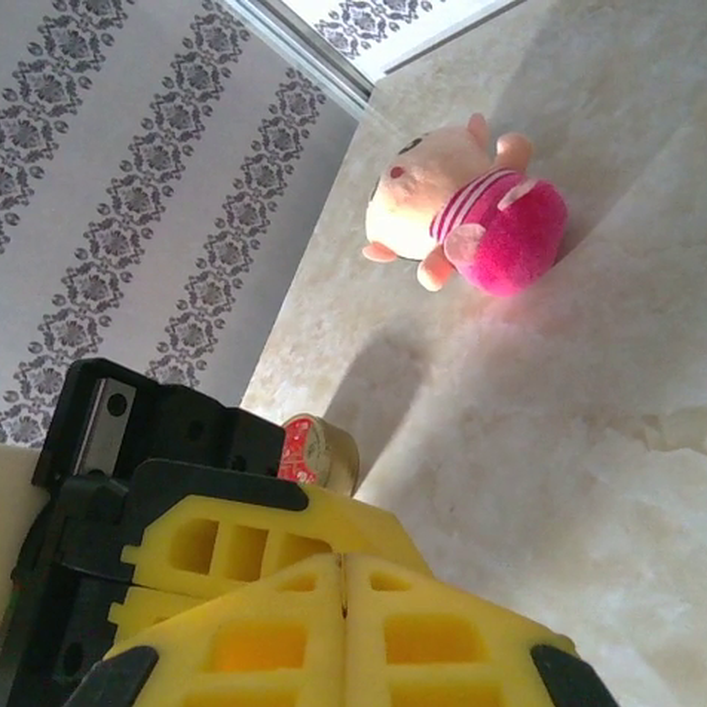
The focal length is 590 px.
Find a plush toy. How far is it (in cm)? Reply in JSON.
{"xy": [450, 208], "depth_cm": 43.0}
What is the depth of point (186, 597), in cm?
11.4
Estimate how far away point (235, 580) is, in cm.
11.4
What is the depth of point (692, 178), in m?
0.364
